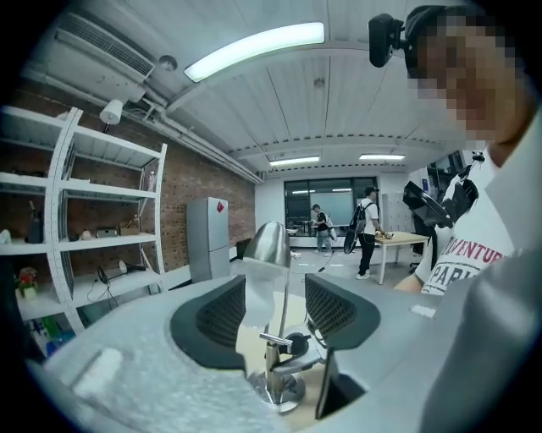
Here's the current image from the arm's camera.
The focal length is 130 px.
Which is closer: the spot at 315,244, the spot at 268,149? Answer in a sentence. Comparing how far the spot at 315,244 and the spot at 268,149 are from the camera, the nearer is the spot at 268,149.
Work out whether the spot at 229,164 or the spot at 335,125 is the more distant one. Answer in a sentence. Between the spot at 229,164 and the spot at 335,125, the greater distance from the camera belongs to the spot at 229,164.
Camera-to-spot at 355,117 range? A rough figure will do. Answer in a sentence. The distance from the camera to the spot at 355,117 is 1.6 metres.
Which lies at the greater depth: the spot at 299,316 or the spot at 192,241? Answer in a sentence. When the spot at 299,316 and the spot at 192,241 are compared by camera distance, the farther is the spot at 192,241.
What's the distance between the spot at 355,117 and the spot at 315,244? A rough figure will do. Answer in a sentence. The 3D distance between the spot at 355,117 and the spot at 315,244 comes to 3.8 metres.
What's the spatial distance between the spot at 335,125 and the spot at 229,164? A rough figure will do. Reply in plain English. Straight-line distance, the spot at 335,125 to the spot at 229,164: 2.4 metres.
